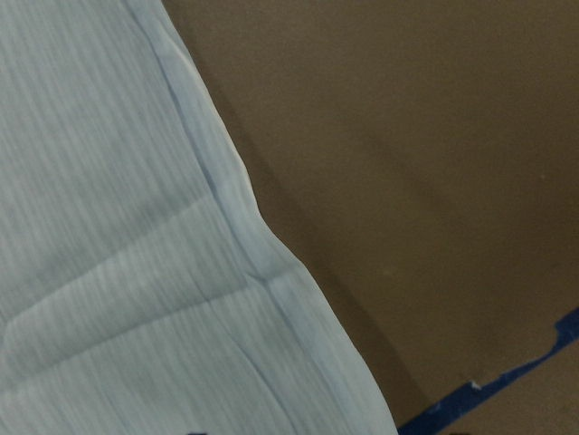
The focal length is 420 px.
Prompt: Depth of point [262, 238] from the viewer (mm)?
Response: 180 mm

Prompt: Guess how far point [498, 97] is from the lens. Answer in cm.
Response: 17.9 cm

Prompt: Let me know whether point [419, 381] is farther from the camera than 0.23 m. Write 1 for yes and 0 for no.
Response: 0

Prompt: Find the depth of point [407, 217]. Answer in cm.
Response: 17.8 cm

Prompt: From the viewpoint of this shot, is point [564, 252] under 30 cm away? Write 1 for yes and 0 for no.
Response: 1

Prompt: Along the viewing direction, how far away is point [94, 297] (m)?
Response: 0.182 m

